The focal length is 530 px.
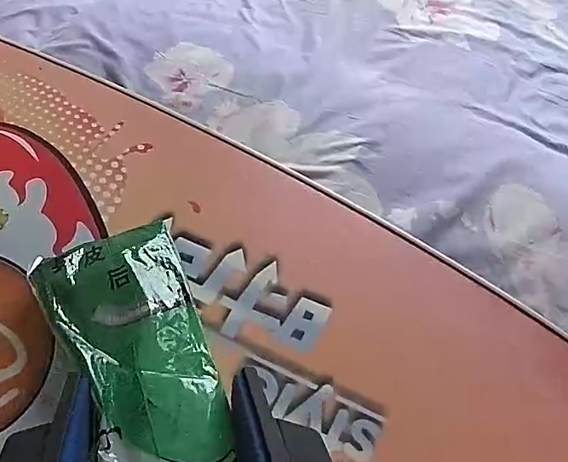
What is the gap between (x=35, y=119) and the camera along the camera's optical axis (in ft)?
0.587

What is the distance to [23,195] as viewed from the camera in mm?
156

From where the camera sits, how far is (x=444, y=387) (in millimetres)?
138

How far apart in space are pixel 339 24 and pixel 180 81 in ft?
0.868

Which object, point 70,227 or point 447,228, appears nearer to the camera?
point 70,227

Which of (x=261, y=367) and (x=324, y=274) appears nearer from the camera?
(x=261, y=367)

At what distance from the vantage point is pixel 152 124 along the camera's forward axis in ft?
0.607

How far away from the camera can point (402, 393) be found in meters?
0.136

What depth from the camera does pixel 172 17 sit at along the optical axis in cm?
63.6

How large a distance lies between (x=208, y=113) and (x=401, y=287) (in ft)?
1.416

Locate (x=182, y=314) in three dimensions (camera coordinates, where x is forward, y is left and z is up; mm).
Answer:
(129, 25, -21)

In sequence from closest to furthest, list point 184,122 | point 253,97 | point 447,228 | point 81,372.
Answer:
point 81,372 → point 184,122 → point 447,228 → point 253,97

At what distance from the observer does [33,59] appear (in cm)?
20.3

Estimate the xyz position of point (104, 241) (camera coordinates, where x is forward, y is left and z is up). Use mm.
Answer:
(138, 49, -3)

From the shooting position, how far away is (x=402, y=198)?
1.675 feet

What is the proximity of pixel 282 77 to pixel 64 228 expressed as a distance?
0.490m

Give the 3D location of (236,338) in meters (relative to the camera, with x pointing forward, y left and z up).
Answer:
(0.138, 0.012, -0.029)

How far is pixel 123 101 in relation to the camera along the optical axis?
19.1 centimetres

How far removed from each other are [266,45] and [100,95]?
0.484m

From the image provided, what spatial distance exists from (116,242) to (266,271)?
44 millimetres

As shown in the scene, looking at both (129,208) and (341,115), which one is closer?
(129,208)

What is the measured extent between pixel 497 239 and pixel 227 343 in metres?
0.426

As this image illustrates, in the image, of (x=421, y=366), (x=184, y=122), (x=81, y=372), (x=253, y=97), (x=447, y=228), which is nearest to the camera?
(x=81, y=372)
